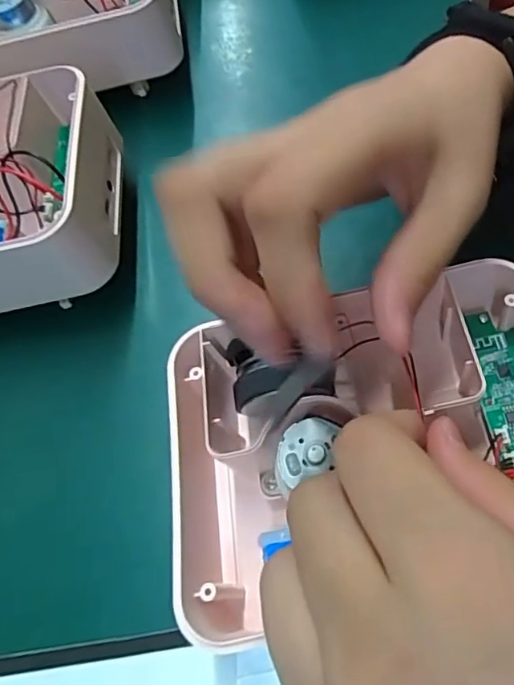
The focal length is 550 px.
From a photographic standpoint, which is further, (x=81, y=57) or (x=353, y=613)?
(x=81, y=57)

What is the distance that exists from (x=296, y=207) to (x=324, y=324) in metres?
0.029

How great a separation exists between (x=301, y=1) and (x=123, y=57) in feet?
0.511

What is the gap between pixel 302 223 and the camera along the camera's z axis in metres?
0.124

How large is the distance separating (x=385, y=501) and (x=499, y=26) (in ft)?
0.579

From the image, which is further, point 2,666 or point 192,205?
point 2,666

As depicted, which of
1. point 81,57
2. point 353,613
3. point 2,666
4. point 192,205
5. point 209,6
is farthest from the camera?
point 209,6

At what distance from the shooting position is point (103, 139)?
254 millimetres

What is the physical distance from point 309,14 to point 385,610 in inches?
15.34

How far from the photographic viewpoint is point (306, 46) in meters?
0.383

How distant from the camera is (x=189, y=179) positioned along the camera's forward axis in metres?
0.141

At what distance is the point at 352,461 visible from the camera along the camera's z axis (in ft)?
0.389

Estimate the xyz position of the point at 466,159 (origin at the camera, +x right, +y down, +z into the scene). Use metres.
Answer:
(0.063, -0.055, 0.150)

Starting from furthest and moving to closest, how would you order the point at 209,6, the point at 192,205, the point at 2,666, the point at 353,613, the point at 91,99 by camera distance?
the point at 209,6 > the point at 91,99 > the point at 2,666 > the point at 192,205 > the point at 353,613

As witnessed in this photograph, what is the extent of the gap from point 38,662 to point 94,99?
0.217 meters

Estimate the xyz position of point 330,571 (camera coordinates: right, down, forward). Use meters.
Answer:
(0.016, 0.045, 0.112)

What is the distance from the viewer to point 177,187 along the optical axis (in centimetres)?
14.1

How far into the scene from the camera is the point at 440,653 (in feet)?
0.291

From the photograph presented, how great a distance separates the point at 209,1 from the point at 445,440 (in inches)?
13.77

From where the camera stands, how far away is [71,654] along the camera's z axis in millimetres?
198

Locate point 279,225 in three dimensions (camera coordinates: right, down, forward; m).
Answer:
(0.006, -0.027, 0.124)

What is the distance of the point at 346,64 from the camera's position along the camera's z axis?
1.299ft
